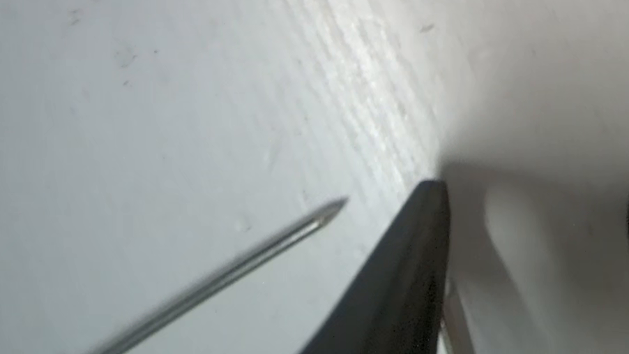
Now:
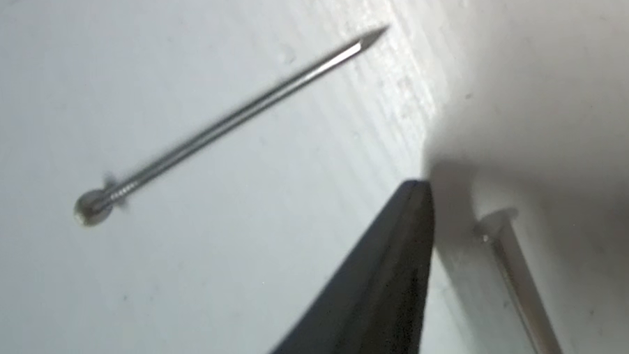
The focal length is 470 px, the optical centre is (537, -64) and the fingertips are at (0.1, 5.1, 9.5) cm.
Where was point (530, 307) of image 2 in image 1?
out of view
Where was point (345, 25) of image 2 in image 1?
[304, 194]
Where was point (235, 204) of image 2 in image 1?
out of view
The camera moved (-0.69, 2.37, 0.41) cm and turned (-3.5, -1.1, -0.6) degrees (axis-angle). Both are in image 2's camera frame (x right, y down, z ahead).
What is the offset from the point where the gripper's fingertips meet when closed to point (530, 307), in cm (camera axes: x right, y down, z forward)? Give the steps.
In image 1: out of view, so can't triangulate
Estimated depth: about 9.3 cm
Right of the camera: about -0.1 cm
Down from the camera: about 6.8 cm
Offset = (right, down, depth) - fingertips = (-0.1, 6.8, 9.3) - (0.1, 5.1, 9.5) = (-0.2, 1.7, -0.2) cm
Would closing now pinch that exact spot? maybe
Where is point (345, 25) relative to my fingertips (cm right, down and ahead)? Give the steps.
In image 1: (304, 194)
Lens distortion: small, but non-square pixels can throw off triangulation
Estimated depth: about 8.9 cm
Right of the camera = (x - centre x) * depth / focal length = (345 - 537) * 8.9 / 470 = -3.6 cm
Down from the camera = (y - centre y) * depth / focal length = (25 - (-64)) * 8.9 / 470 = 1.7 cm
Offset = (right, down, depth) - fingertips = (-3.6, 1.7, 8.9) - (0.1, 5.1, 9.5) = (-3.7, -3.4, -0.6) cm
Would closing now pinch that exact spot? no
